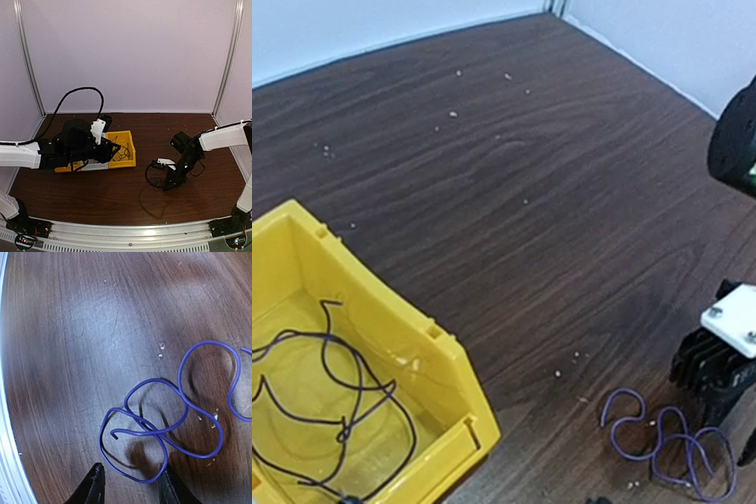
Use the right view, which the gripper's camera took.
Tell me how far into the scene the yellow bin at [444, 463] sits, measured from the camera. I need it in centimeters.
23.8 centimeters.
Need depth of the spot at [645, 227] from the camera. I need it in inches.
17.4 inches.
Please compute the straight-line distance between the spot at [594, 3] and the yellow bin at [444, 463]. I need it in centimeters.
73.1 centimeters.
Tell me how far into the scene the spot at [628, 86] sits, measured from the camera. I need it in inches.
24.2 inches.
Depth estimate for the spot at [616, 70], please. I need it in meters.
0.642 meters.
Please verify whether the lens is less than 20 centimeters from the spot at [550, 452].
Nope.
